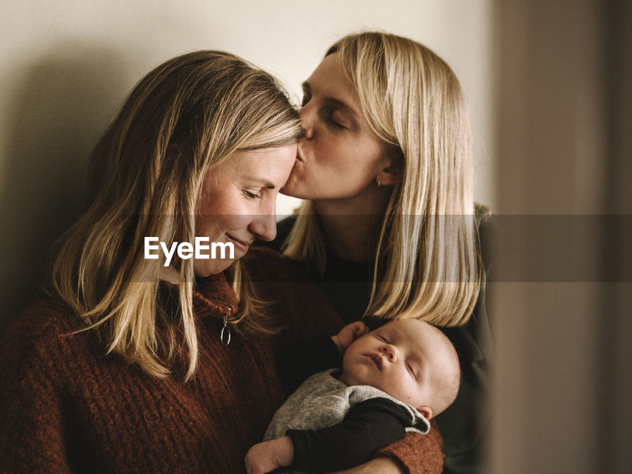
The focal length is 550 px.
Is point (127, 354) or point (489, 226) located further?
point (489, 226)

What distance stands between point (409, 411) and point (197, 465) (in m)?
0.34

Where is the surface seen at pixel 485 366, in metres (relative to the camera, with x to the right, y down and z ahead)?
(0.35, 0.27, 1.17)

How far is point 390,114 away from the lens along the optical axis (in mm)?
1067

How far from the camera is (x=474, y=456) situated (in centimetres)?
117

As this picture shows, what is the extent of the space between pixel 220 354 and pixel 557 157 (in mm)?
706

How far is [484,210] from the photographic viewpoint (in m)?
1.32

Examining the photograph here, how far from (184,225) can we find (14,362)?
1.00 feet

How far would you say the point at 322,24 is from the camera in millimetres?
1396

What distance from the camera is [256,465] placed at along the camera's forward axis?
76cm

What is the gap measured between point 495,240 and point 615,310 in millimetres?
307

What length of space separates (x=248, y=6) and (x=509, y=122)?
1.98ft

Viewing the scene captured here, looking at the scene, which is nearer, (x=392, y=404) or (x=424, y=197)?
(x=392, y=404)

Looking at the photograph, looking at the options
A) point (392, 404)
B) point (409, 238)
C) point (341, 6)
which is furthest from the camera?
point (341, 6)

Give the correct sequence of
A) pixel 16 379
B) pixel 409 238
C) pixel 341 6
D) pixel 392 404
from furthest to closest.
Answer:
pixel 341 6 → pixel 409 238 → pixel 392 404 → pixel 16 379

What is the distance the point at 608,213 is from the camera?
3.22ft

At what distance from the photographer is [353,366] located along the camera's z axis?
924 millimetres

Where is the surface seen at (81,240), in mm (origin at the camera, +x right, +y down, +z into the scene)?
(-357, 6, 802)

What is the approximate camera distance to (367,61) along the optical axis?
1.07 meters

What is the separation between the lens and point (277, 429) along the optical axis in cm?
82

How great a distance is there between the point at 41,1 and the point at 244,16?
0.47m

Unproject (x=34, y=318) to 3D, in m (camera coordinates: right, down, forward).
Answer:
(-0.40, 0.12, 0.74)

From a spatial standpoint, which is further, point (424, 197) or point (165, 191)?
point (424, 197)
